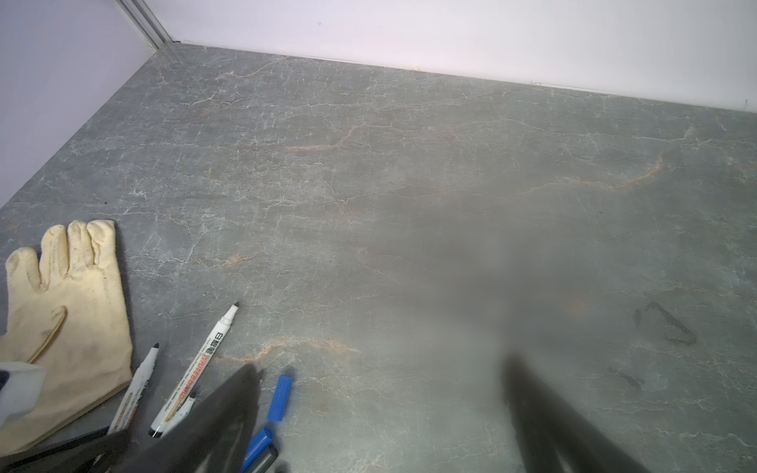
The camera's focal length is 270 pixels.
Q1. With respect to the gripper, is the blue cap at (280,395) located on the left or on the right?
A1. left

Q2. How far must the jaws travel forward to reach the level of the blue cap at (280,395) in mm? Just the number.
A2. 93

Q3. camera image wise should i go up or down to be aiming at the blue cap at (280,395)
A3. down

